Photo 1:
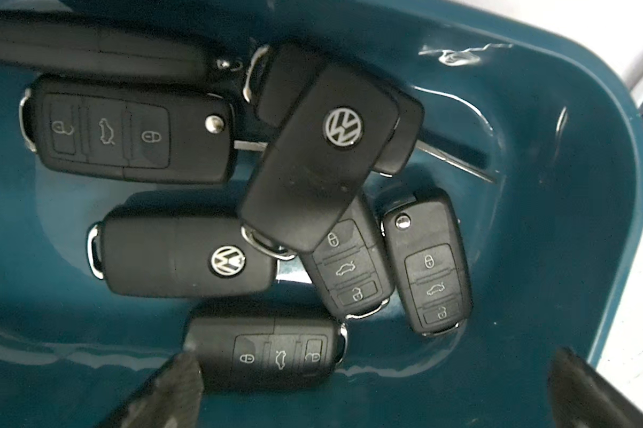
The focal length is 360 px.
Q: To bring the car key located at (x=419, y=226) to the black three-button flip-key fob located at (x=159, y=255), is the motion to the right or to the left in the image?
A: left
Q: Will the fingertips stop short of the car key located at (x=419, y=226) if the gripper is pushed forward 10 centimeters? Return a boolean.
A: false
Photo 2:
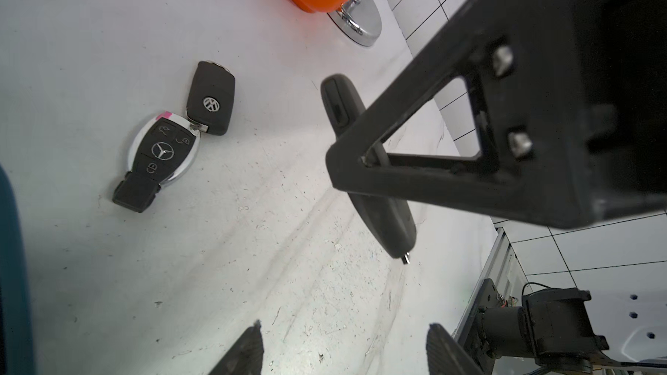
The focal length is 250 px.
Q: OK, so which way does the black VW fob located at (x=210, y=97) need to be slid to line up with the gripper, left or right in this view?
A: right
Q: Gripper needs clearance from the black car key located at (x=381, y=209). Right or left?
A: left
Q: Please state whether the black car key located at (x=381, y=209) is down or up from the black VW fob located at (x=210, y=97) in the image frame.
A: down
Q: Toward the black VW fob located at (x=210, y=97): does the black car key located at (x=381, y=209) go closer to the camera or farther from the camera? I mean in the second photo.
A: farther
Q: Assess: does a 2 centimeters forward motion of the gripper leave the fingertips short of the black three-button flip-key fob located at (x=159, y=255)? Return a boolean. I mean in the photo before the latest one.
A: true
